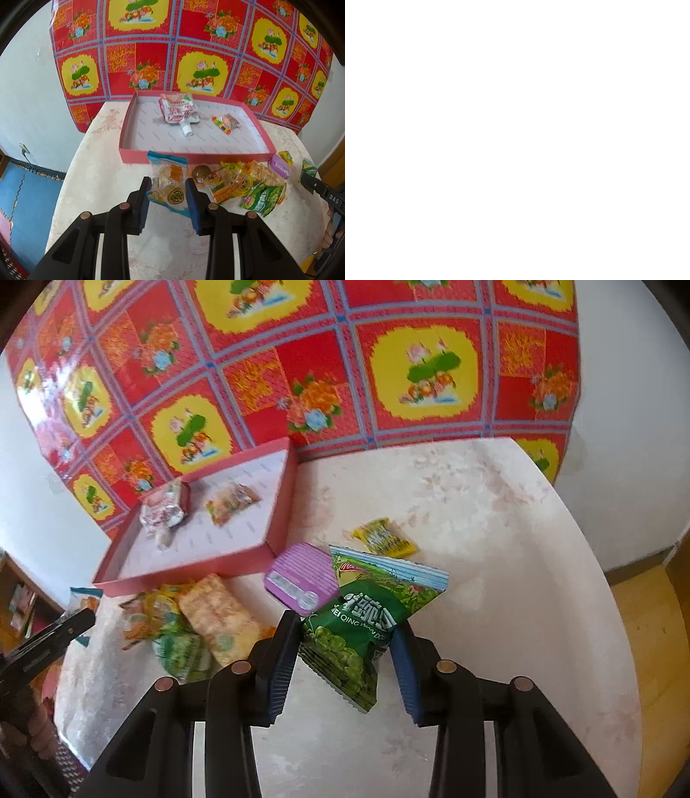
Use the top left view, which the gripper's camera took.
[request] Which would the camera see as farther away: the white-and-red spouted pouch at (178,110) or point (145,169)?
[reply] white-and-red spouted pouch at (178,110)
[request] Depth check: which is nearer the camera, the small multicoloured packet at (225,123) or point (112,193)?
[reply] point (112,193)
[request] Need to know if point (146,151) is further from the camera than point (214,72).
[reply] No
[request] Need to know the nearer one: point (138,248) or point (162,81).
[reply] point (138,248)
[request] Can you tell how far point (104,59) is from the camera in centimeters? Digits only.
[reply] 22.0
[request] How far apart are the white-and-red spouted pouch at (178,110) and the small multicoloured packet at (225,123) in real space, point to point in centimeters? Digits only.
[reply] 10.4
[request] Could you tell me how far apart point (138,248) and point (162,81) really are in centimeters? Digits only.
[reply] 31.2
